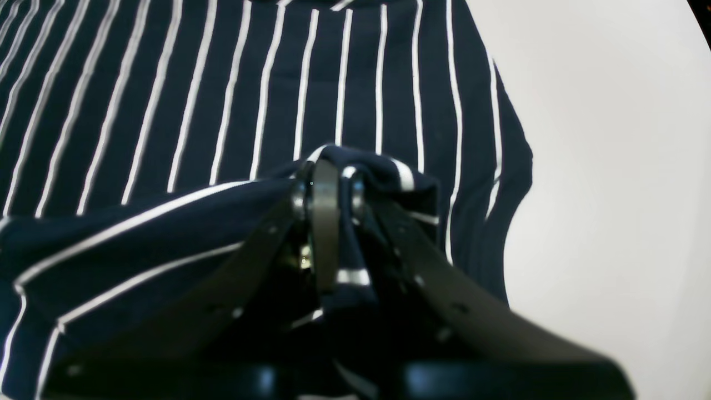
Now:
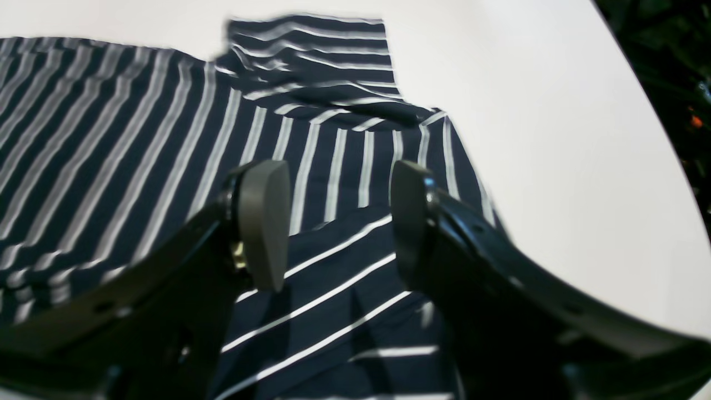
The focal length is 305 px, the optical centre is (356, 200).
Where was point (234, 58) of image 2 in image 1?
out of view
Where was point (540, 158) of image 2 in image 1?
[566, 25]
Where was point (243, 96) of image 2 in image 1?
out of view
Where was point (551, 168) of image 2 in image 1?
[579, 37]
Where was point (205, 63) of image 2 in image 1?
out of view
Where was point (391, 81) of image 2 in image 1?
out of view
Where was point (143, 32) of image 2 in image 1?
out of view
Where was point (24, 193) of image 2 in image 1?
out of view
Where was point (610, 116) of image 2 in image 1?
out of view
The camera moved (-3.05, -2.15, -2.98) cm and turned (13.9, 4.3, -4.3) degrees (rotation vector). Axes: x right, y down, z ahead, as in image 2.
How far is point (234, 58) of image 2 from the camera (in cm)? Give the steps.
Same point in image 1: out of view, so can't triangulate
Depth ≈ 30.6 cm
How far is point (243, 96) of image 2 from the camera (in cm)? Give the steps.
Same point in image 1: out of view, so can't triangulate
Depth ≈ 28.5 cm
